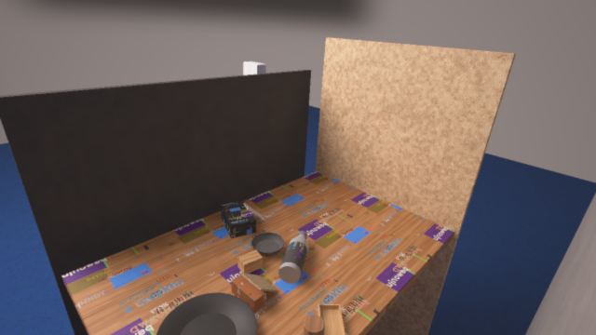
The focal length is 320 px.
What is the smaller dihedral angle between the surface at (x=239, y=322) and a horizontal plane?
21 deg.
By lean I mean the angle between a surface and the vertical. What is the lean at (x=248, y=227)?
1 deg.
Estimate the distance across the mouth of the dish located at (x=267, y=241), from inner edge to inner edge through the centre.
9 cm.
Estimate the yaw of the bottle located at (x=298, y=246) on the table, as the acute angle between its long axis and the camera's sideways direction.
78 deg.
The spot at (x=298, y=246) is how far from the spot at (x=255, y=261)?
13 cm.
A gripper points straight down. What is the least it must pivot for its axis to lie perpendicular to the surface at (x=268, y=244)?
2 deg.
